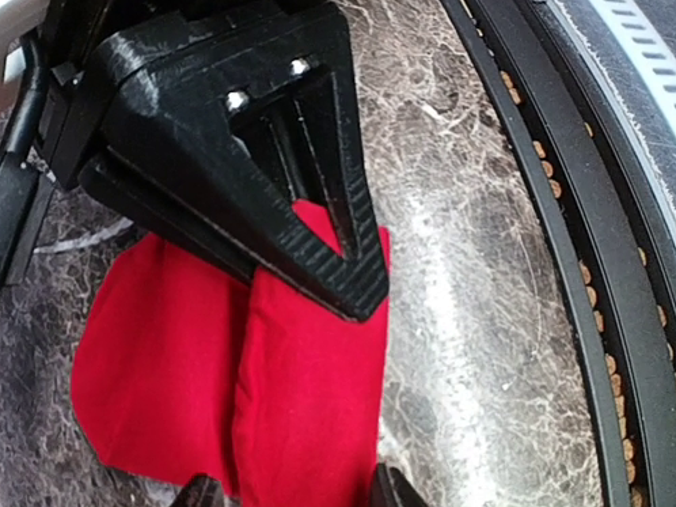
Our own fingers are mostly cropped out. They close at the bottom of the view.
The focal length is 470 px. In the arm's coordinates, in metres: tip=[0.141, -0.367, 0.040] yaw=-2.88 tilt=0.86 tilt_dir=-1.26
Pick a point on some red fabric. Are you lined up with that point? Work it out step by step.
Red fabric: pixel (268, 412)
Spot straight below the gripper: (298, 484)
Gap right in the image ≈ -0.007 m
Gap up in the image ≈ 0.017 m
Image right, in the arm's axes = (cos(yaw), sin(yaw)) = (cos(-2.88), sin(-2.88)) = (-0.966, -0.259)
Image up, in the arm's axes = (-sin(yaw), cos(yaw)) = (0.259, -0.966)
Move = gap right × image right + gap up × image up = -0.007 × (-0.966, -0.259) + 0.017 × (0.259, -0.966) = (0.011, -0.015) m
Goal = tip + move = (0.141, -0.367) + (0.011, -0.015) = (0.152, -0.382) m
Distance to move = √(0.011² + (-0.015)²) = 0.019 m
Lined up (within 0.02 m)? 0.019 < 0.02, so yes
